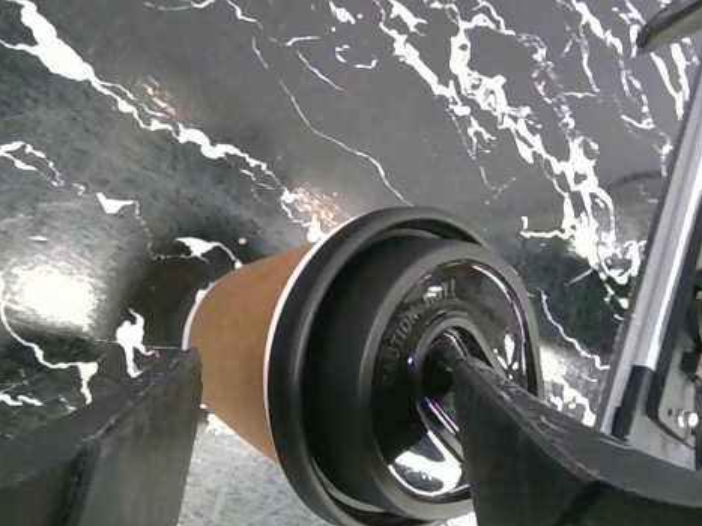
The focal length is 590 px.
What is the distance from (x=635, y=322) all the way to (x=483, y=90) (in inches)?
8.15

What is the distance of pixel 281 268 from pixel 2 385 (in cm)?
10.1

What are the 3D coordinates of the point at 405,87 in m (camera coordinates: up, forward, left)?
(0.084, 0.288, -0.026)

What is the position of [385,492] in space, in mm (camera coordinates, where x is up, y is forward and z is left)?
(-53, 133, -8)

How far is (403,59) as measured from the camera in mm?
288

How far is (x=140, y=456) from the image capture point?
0.097 meters

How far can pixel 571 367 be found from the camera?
0.363m

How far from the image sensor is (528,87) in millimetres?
345

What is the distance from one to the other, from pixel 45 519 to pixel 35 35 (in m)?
0.178

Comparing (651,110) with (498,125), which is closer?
(498,125)

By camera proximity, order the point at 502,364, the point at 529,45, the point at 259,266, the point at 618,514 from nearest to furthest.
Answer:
the point at 618,514, the point at 502,364, the point at 259,266, the point at 529,45

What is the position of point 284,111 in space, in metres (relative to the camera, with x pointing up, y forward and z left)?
(0.063, 0.247, 0.028)

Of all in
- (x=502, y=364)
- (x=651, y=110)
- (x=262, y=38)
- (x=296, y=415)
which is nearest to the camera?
(x=296, y=415)

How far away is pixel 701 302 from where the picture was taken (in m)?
0.432

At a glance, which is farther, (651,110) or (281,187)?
(651,110)

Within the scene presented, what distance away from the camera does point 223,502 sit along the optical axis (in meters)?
0.224

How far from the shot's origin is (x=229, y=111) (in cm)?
23.2

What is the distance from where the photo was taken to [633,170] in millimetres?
414

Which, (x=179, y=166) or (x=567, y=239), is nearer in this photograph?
(x=179, y=166)

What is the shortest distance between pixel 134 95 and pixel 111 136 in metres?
0.018

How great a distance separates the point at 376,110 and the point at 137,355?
15.3 centimetres

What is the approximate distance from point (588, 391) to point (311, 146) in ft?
0.804

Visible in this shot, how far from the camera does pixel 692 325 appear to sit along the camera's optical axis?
430 mm
